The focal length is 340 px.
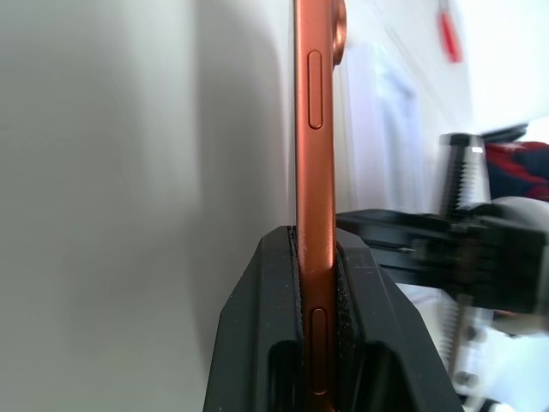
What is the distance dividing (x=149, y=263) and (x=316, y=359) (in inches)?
2.26

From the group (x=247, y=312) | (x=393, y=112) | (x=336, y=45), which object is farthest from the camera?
(x=393, y=112)

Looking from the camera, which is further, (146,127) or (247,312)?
(146,127)

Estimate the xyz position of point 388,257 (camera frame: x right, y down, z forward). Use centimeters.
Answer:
(4.8, 2.1, 14.3)

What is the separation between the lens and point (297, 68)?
0.266ft

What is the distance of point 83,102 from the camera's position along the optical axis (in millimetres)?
93

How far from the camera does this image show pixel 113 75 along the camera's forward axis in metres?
0.101

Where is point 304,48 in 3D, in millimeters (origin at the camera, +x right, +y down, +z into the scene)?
(7, -38, 81)

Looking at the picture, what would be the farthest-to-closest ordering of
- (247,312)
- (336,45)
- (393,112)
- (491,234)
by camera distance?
1. (393,112)
2. (491,234)
3. (336,45)
4. (247,312)

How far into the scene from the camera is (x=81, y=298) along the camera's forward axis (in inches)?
3.42

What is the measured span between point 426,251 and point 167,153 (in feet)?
0.366

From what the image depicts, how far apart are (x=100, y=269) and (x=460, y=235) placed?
139 mm

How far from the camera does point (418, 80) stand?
383 millimetres

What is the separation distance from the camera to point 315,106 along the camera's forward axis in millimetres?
79

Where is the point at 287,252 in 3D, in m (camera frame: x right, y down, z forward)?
(0.003, 0.010, 0.078)

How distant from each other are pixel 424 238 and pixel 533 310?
0.048 m

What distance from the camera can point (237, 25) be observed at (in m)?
0.150

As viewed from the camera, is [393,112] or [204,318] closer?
[204,318]

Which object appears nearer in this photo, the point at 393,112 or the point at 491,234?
the point at 491,234

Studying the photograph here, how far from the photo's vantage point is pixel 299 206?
0.249ft

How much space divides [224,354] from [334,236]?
0.110 ft

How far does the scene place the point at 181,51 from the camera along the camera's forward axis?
0.402 feet

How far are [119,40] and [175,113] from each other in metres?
0.027
